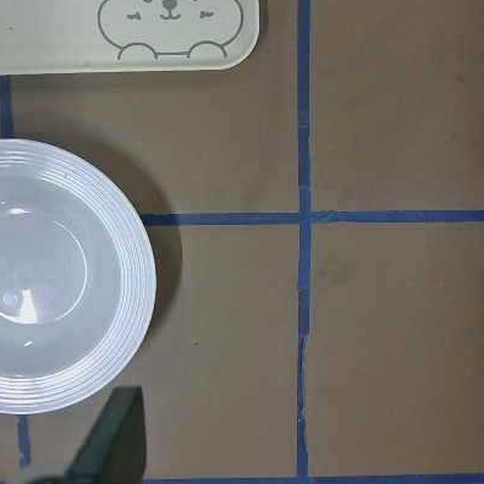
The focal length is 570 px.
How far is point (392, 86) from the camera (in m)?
0.47
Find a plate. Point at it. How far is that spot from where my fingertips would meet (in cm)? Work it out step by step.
Where the fingertips would meet: pixel (313, 395), depth ≈ 16.0 cm
Plate: pixel (17, 264), depth ≈ 47.3 cm
Forward = object depth - fingertip depth = 47.3 - 16.0 = 31.3 cm
Right of the fingertips ≈ -22.3 cm
Down from the fingertips ≈ 0.4 cm
Total distance = √(forward² + right² + down²) = √(31.3² + (-22.3)² + 0.4²) = 38.4 cm
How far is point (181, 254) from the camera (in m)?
0.48
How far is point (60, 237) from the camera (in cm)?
47.1
